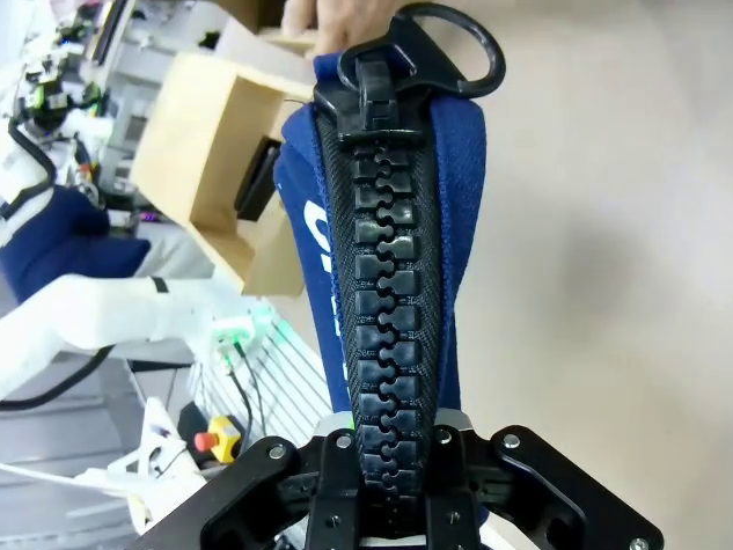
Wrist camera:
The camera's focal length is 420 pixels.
What's the z-distance of pixel 51,434 from the camera? Report lengths in cm. Return JSON. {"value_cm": 246.6}
What's the z-distance of pixel 710,297 from the camera? Report lengths in cm. Return JSON. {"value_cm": 23.8}
What's the z-distance of pixel 324,394 from the camera? Report lengths in cm. Return JSON. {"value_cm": 69.6}
What's the z-distance of pixel 543,257 from the camera? Report lengths in cm. Return JSON. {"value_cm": 33.1}
